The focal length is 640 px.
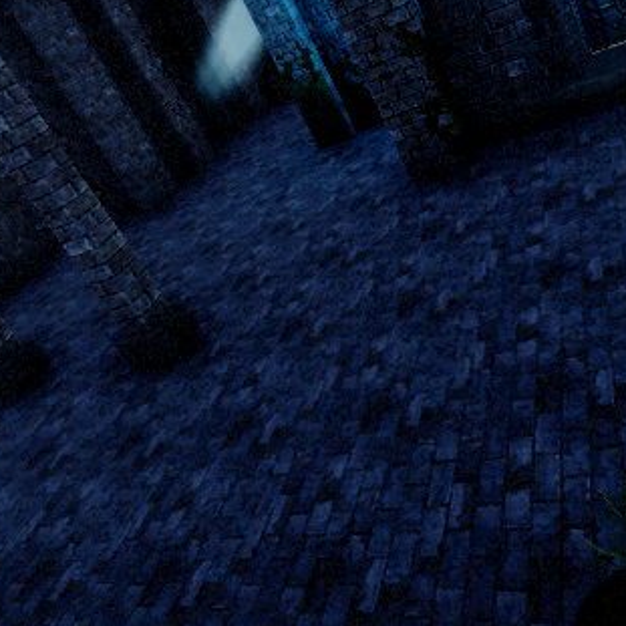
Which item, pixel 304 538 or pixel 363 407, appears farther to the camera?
pixel 363 407

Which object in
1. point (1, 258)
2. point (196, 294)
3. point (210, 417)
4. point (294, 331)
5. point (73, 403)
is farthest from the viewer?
point (1, 258)

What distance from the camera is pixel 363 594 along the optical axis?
4.44 meters

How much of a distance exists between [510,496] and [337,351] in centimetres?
270

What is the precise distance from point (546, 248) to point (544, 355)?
1.60 m

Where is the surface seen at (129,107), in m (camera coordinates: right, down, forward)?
(-4.40, -4.97, 14.95)

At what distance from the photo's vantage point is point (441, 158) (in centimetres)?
902

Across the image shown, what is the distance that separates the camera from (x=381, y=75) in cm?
851

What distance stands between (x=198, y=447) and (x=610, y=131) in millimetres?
6146

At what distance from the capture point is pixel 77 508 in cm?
680

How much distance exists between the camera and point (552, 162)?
7.87 metres

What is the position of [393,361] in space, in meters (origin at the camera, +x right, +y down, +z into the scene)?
(0.76, 0.41, 6.21)

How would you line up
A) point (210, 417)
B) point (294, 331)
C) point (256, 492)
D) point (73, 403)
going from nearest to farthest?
point (256, 492)
point (210, 417)
point (294, 331)
point (73, 403)

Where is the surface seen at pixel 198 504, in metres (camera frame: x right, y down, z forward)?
(-0.99, 1.60, 5.95)

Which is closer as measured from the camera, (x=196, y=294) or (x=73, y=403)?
(x=73, y=403)

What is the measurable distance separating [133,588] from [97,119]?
1172 cm

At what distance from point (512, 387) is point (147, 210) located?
12352mm

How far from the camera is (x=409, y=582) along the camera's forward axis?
4.34 m

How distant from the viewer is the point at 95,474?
23.4ft

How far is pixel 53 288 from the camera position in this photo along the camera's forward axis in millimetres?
13959

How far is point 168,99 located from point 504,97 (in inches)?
402

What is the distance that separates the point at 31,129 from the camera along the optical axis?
707cm

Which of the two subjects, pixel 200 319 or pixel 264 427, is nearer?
pixel 264 427
